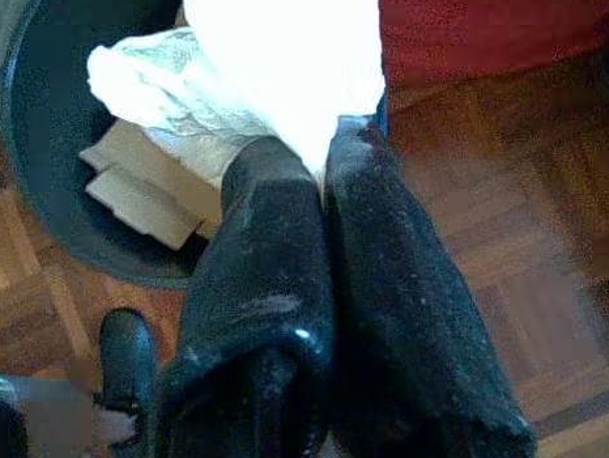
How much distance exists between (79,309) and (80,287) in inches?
1.14

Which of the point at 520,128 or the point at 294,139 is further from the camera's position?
the point at 520,128

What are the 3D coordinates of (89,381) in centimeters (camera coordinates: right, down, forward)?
(-27.8, 19.6, 67.9)

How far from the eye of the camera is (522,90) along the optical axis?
0.656m

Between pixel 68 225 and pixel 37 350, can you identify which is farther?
pixel 37 350

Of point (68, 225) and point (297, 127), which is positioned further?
point (68, 225)

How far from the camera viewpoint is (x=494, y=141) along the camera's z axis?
661 mm

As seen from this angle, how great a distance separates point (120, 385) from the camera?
640mm

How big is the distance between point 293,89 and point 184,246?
44.3 centimetres

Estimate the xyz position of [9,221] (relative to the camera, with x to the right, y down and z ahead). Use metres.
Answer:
(-0.393, -0.010, 0.691)

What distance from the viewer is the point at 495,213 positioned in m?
0.663

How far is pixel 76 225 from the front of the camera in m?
0.429

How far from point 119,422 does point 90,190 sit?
27.4 cm

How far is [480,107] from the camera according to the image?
0.660 meters

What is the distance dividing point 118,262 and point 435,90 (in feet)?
1.457

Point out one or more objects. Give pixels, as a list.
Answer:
- round black bin (51, 109)
- crumpled white paper (273, 17)

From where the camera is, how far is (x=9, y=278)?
69.1 centimetres

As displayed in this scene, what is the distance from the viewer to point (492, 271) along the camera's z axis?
664mm
